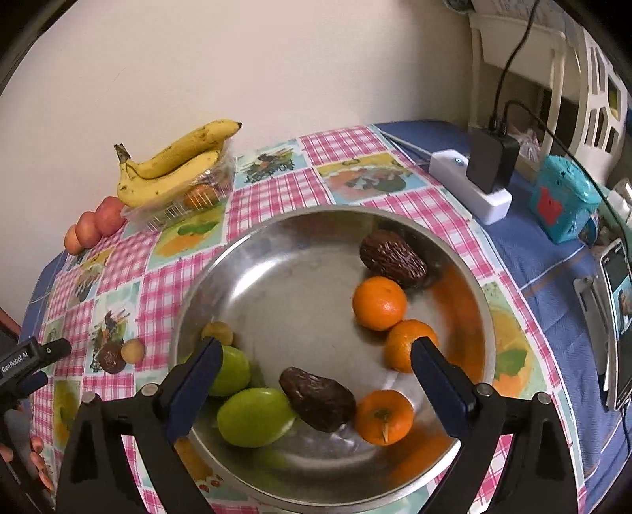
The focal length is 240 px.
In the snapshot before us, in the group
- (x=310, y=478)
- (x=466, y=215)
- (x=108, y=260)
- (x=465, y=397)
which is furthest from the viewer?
(x=108, y=260)

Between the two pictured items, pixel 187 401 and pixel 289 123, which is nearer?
pixel 187 401

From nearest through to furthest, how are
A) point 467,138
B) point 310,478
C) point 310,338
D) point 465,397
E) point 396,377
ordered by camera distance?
point 465,397
point 310,478
point 396,377
point 310,338
point 467,138

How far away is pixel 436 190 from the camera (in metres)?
0.244

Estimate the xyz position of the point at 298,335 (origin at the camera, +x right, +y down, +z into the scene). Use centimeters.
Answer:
(-1.3, 5.0, 18.6)

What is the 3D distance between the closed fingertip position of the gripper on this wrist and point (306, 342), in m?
0.056

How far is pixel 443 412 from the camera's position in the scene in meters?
0.069

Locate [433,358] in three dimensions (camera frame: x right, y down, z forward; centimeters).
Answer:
(4.7, 3.4, 8.3)

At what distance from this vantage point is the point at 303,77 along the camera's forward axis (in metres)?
0.321

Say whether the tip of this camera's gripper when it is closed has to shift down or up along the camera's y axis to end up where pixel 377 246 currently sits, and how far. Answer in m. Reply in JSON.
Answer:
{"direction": "up", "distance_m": 0.056}

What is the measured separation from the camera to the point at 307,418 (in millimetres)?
128

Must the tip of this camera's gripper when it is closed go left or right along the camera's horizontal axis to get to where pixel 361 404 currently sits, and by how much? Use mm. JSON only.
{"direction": "right", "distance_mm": 27}

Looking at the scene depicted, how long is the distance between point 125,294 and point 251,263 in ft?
0.642

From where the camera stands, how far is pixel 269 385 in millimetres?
165

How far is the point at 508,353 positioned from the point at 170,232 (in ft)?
1.357

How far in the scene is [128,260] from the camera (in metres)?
0.283

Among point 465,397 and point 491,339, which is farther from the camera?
point 491,339

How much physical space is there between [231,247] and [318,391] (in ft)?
0.469

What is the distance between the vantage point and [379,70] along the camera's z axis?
1.056ft

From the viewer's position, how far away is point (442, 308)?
16.8cm

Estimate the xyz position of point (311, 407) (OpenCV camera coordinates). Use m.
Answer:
(-0.002, 0.080, 0.128)

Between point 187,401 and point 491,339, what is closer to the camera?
point 187,401

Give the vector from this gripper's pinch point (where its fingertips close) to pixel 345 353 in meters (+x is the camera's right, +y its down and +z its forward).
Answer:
(0.021, 0.024, 0.043)

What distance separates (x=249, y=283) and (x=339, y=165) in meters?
0.219

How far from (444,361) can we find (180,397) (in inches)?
3.83

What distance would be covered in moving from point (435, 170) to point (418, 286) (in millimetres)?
187

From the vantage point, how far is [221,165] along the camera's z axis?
0.297 metres
